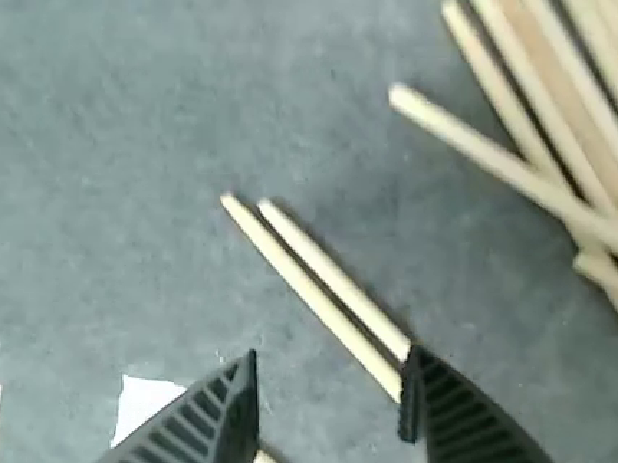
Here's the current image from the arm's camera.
viewer distance to the surface at 141,156: 0.193 m
camera depth of the surface at 268,381: 0.191 m
the surface at 151,200 z-depth: 0.193 m
the surface at 48,363 depth from viewpoint: 0.195 m
the surface at 16,445 distance from lens: 0.196 m
the surface at 158,190 depth estimate: 0.193 m
3D distance between the surface at 16,445 and the surface at 141,156: 0.096 m
